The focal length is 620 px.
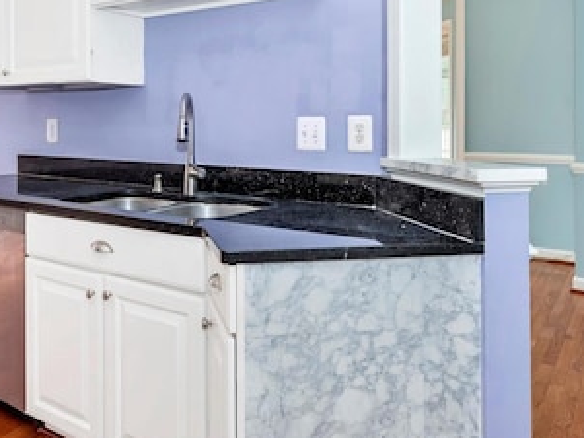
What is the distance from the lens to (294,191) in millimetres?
2356

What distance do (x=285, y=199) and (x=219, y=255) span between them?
0.86m

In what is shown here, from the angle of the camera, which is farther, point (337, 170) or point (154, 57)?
point (154, 57)

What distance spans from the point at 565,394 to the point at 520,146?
2962 millimetres

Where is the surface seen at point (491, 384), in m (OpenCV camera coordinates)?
(0.48, 0.39, 1.67)

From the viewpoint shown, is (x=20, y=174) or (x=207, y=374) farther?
(x=20, y=174)

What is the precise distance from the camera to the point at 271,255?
1494 mm

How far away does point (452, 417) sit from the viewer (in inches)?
65.4

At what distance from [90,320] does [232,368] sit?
2.59ft

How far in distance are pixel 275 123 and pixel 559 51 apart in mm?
3806

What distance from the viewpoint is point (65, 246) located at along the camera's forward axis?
215cm

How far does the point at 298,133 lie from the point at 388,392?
1.03 metres

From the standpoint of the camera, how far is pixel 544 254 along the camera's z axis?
5.67 meters

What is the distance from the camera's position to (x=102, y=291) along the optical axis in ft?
6.75

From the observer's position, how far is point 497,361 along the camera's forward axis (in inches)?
65.5

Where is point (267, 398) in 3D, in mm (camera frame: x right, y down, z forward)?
(-67, 413, 1548)

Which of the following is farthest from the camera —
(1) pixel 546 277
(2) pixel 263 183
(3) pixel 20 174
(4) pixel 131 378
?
(1) pixel 546 277

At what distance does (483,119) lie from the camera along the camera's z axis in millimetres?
5692

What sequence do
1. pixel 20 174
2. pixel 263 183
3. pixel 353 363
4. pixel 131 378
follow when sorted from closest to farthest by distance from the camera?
pixel 353 363
pixel 131 378
pixel 263 183
pixel 20 174

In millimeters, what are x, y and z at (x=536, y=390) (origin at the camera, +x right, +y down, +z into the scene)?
(1078, 744, 3093)

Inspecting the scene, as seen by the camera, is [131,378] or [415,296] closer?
[415,296]

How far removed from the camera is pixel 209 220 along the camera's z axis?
6.07ft

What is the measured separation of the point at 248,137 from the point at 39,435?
1.41m
